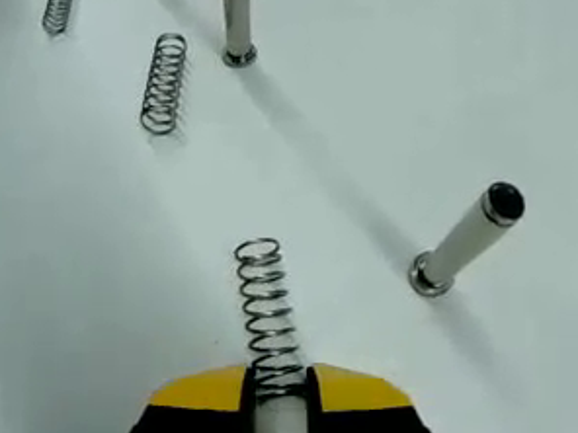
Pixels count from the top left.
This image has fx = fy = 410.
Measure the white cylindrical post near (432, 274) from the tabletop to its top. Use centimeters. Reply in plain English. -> It's 5.8 cm tall.
